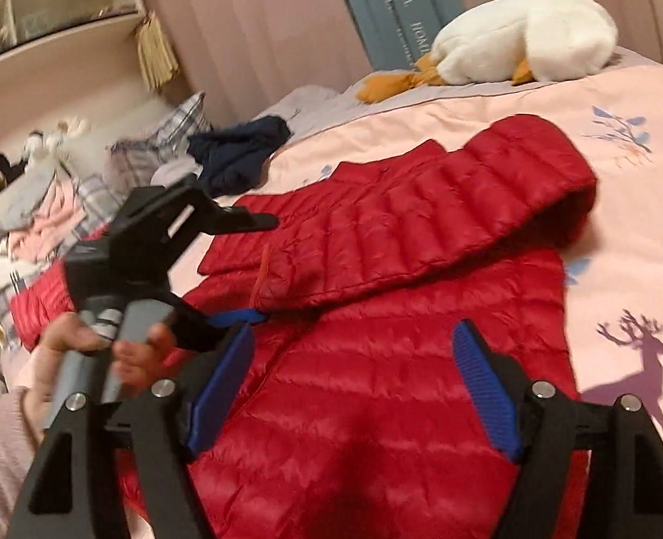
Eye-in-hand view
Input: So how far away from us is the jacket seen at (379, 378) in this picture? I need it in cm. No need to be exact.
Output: It's 19 centimeters away.
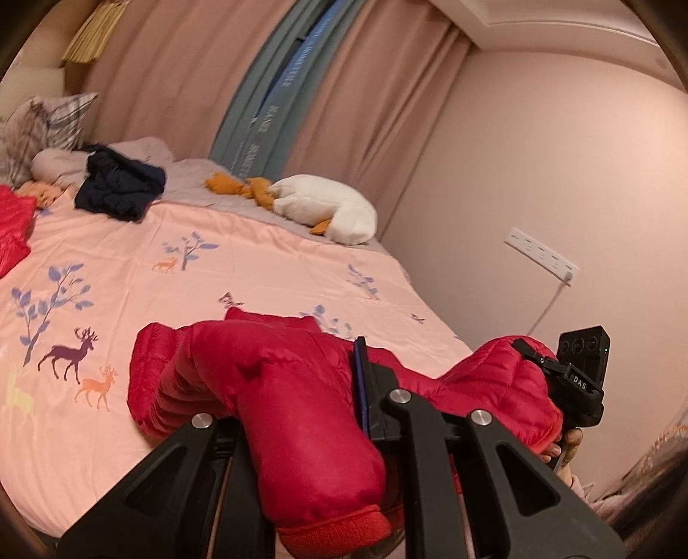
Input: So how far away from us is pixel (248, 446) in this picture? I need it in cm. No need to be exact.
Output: It's 6 centimeters away.
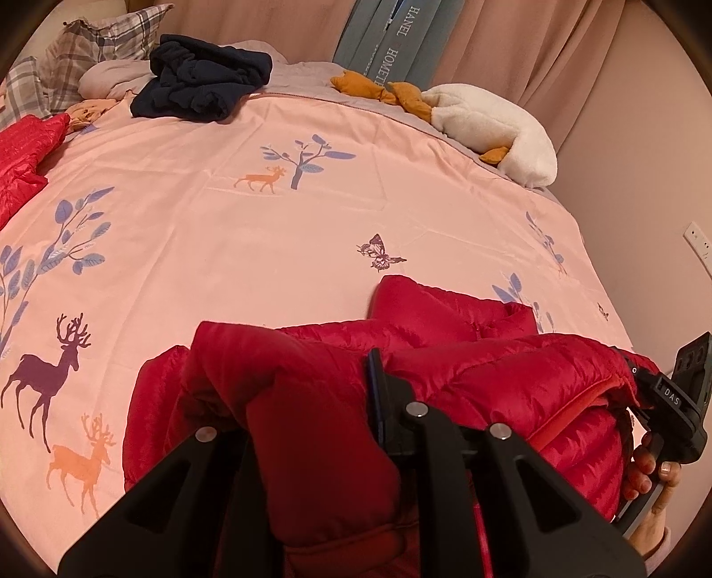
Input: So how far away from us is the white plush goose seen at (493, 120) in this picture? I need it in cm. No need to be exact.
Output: It's 58 centimeters away.
